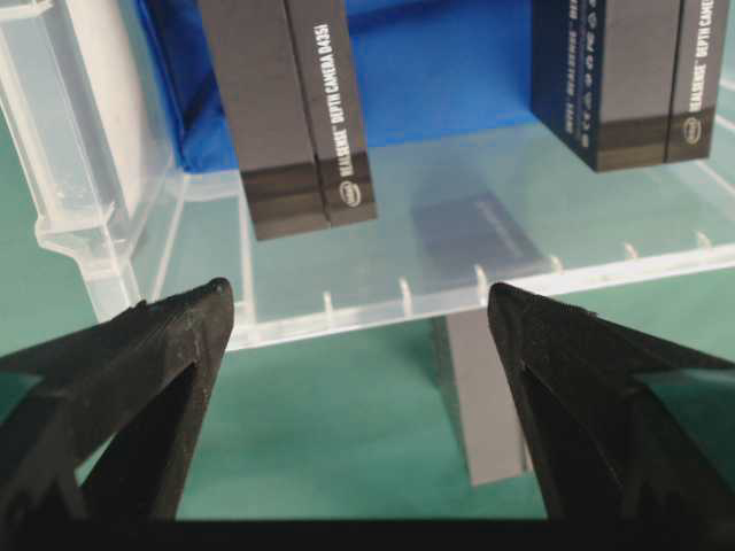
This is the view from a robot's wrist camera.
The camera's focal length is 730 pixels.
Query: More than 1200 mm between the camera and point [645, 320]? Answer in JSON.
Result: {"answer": false}
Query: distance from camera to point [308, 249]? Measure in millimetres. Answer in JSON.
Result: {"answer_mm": 316}
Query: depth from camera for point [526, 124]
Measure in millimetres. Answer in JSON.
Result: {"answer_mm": 394}
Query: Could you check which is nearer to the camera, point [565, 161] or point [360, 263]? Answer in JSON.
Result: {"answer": "point [360, 263]"}
